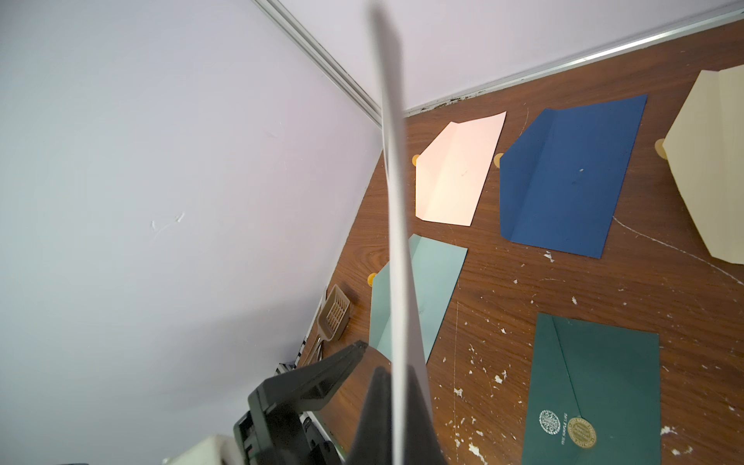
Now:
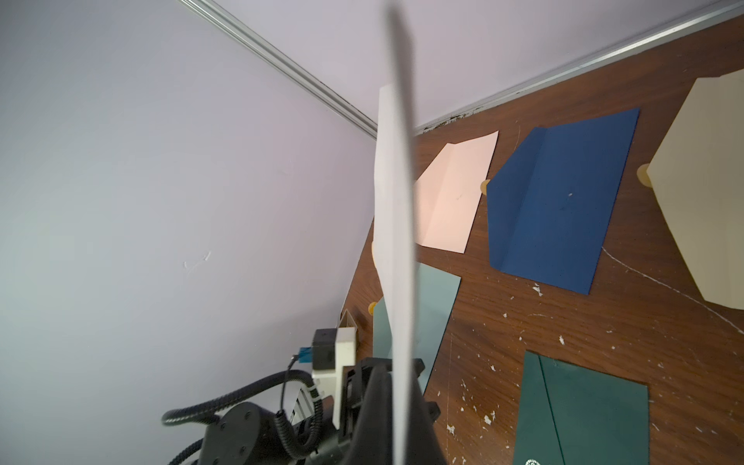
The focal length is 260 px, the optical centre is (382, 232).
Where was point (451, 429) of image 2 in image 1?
[459, 392]
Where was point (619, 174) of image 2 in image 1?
[628, 152]
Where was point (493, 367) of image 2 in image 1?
[504, 330]
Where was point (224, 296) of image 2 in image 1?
[201, 264]
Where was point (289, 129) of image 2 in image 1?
[283, 89]
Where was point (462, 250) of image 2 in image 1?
[468, 223]
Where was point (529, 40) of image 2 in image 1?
[546, 24]
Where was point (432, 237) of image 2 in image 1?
[434, 212]
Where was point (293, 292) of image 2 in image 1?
[277, 266]
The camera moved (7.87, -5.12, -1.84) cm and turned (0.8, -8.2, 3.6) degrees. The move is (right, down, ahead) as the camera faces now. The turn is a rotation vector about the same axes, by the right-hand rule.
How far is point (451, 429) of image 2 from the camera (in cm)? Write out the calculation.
Match in image 1: (459, 392)
Lens distortion: small, but non-square pixels can throw off triangulation
Depth by eye: about 36.7 cm
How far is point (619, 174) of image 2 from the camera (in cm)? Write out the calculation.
Match in image 1: (628, 152)
Lens distortion: small
Corrected for the turn = (628, 152) rotated by (-0.8, 8.2, -3.6) degrees = (702, 124)
Shift in x = 702 - 619 = 83 px
Pixels from centre = 702 - 382 = 320 px
Depth = (focal length * move right - pixels from centre * move ahead) / shift = (260 * 7.87 - 320 * (-1.84)) / 83 = (2046.2 - (-588.8)) / 83 = 2635 / 83 = 31.7 cm
